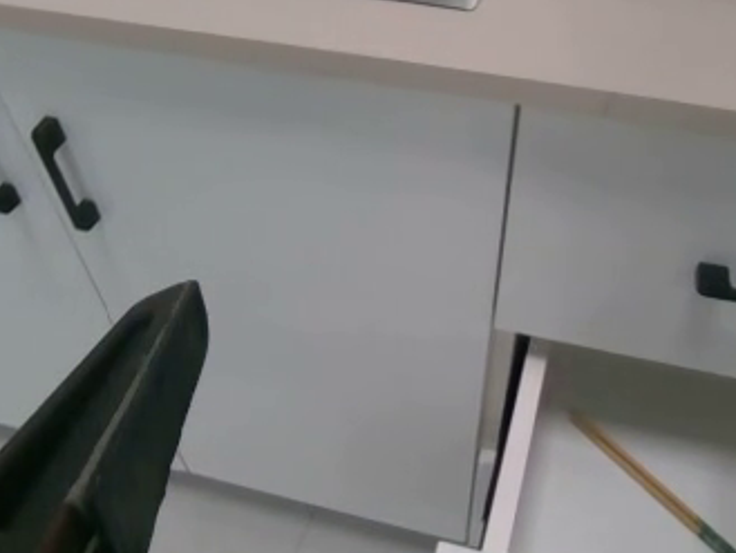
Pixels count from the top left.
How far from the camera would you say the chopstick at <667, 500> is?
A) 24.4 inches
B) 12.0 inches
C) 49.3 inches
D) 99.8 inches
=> A) 24.4 inches
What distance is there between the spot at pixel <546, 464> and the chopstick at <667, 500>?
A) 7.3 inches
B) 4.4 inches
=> B) 4.4 inches
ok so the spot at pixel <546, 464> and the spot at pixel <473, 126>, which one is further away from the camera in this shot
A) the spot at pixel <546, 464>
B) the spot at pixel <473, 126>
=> A) the spot at pixel <546, 464>
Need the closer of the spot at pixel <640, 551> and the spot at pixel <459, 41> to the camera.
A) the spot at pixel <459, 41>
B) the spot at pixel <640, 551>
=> A) the spot at pixel <459, 41>
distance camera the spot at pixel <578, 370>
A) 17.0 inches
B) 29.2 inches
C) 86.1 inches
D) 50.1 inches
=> B) 29.2 inches
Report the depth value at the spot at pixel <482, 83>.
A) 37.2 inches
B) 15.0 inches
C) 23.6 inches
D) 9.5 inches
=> B) 15.0 inches
